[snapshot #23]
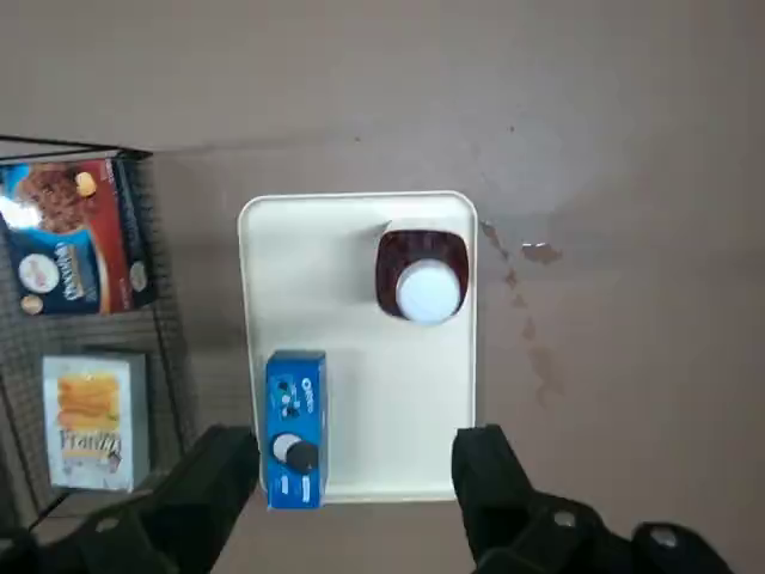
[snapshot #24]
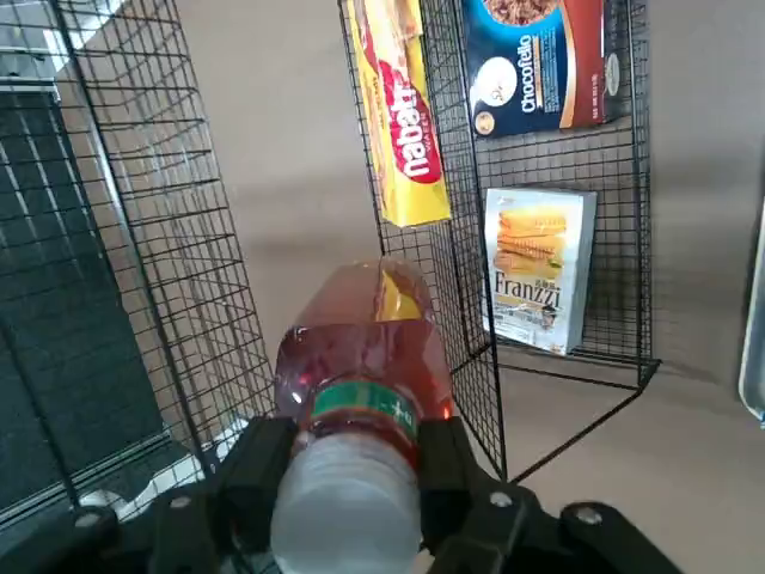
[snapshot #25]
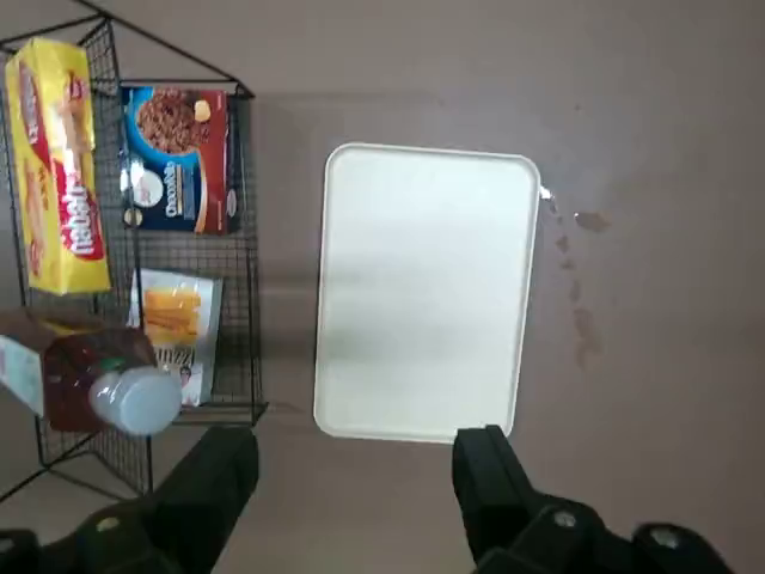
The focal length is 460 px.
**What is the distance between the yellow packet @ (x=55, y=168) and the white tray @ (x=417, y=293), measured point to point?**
Approximately 40.1 cm.

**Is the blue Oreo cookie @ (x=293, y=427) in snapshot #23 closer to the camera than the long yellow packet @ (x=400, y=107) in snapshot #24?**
No.

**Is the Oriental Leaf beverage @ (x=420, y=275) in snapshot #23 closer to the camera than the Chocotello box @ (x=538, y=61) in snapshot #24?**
Yes.

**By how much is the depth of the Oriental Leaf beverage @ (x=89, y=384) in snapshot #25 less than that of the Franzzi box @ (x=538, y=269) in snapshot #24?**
15.1 cm.

